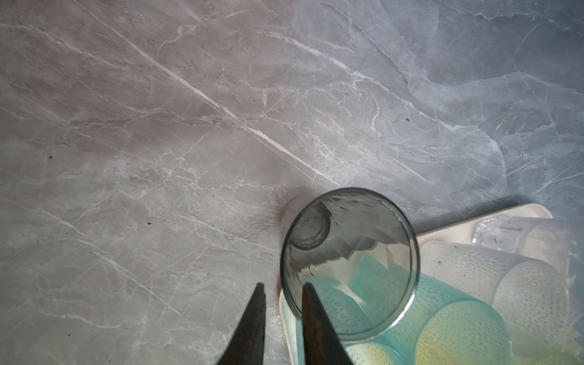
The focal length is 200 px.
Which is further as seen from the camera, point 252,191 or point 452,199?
point 452,199

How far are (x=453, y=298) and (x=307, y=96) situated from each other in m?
0.232

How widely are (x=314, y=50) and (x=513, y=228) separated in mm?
319

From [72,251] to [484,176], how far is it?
52.4cm

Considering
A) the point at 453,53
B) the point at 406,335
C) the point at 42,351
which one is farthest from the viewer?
the point at 453,53

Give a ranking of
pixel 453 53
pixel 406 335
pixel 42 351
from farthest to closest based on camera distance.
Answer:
pixel 453 53 > pixel 42 351 > pixel 406 335

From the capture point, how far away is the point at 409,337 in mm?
145

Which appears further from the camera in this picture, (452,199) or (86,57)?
(452,199)

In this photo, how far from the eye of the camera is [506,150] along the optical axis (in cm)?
28.7

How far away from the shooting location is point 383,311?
0.123 m

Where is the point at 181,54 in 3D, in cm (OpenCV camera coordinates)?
(-12.4, -14.0, 24.7)

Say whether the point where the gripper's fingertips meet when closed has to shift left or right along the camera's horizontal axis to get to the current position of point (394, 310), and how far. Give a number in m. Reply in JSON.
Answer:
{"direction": "right", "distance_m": 0.066}

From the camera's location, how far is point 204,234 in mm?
245

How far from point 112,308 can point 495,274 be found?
385 millimetres

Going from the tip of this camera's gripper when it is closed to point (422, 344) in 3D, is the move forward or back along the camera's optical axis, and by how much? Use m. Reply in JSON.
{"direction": "forward", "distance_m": 0.049}

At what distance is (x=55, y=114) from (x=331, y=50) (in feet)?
1.095

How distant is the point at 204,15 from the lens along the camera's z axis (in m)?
0.251

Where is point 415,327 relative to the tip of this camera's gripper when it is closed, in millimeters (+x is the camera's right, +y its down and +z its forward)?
(94, 48, 52)

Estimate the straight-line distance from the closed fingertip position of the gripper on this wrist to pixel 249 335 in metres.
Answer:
0.031

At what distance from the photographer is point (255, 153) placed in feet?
0.829

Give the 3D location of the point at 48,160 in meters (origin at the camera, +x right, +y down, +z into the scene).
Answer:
(-0.266, -0.020, 0.230)

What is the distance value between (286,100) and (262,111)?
0.034 meters

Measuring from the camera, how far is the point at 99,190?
0.235 meters

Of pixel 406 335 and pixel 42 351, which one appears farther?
pixel 42 351

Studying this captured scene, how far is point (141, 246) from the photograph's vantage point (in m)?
0.238

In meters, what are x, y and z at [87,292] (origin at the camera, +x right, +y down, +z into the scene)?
(-0.223, 0.121, 0.231)

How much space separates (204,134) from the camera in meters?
0.248
